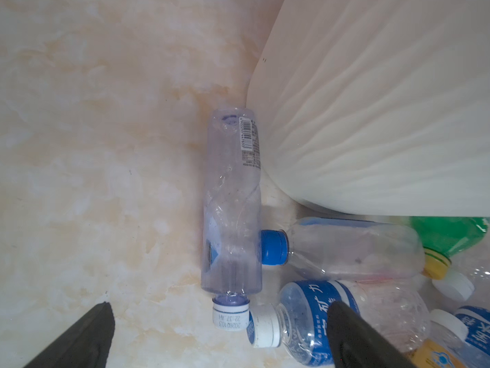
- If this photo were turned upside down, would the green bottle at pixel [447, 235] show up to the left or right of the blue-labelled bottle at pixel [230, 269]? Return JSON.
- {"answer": "left"}
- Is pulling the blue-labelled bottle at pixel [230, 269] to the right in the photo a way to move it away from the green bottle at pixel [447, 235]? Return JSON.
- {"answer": "no"}
